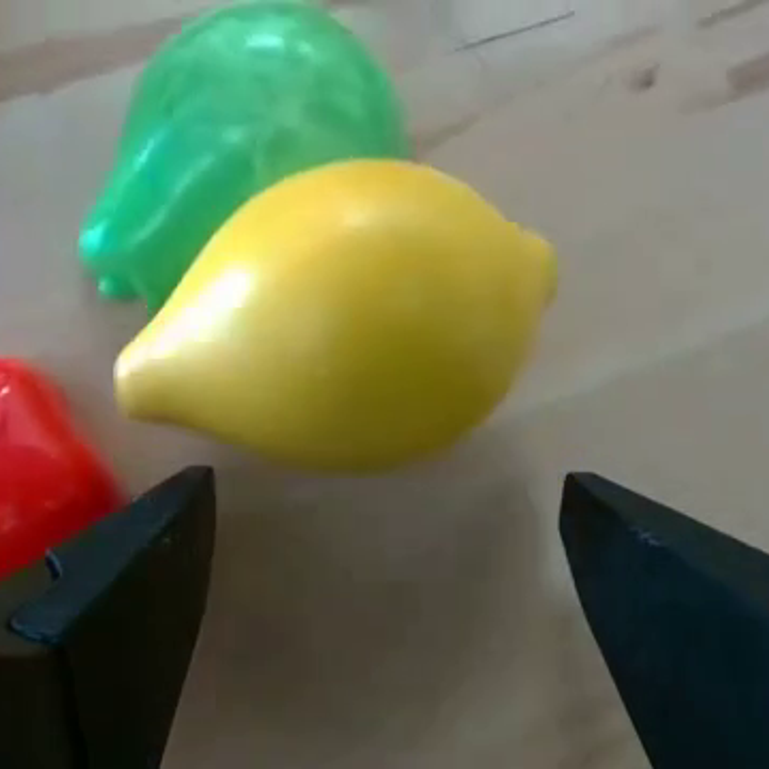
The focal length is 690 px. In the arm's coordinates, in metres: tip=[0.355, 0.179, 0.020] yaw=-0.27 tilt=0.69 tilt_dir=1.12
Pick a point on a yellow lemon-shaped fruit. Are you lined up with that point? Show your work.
Yellow lemon-shaped fruit: pixel (340, 310)
Going straight down, the gripper lands at: (377, 517)
Error right in the picture: about -0.012 m
Error up in the picture: about 0.017 m
Picture right, in the arm's axes = (cos(yaw), sin(yaw)) = (cos(-0.27), sin(-0.27)) = (0.964, -0.267)
Picture up, in the arm's axes = (-sin(yaw), cos(yaw)) = (0.267, 0.964)
Move = error right * picture right + error up * picture up = -0.012 * (0.964, -0.267) + 0.017 * (0.267, 0.964) = (-0.007, 0.020) m
Target = tip + move = (0.355, 0.179) + (-0.007, 0.020) = (0.348, 0.199) m
Length of the move = sqrt((-0.007)^2 + 0.020^2) = 0.021 m
Lined up (within 0.02 m)? 0.021 >= 0.02, so no
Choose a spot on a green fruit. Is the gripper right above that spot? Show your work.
Green fruit: pixel (244, 129)
Going straight down, the gripper lands at: (377, 517)
Error right in the picture: about -0.024 m
Error up in the picture: about 0.058 m
Picture right, in the arm's axes = (cos(yaw), sin(yaw)) = (cos(-0.27), sin(-0.27)) = (0.964, -0.267)
Picture up, in the arm's axes = (-sin(yaw), cos(yaw)) = (0.267, 0.964)
Move = error right * picture right + error up * picture up = -0.024 * (0.964, -0.267) + 0.058 * (0.267, 0.964) = (-0.008, 0.062) m
Target = tip + move = (0.355, 0.179) + (-0.008, 0.062) = (0.347, 0.241) m
Length of the move = sqrt((-0.008)^2 + 0.062^2) = 0.063 m
Lined up (within 0.02 m)? 0.063 >= 0.02, so no
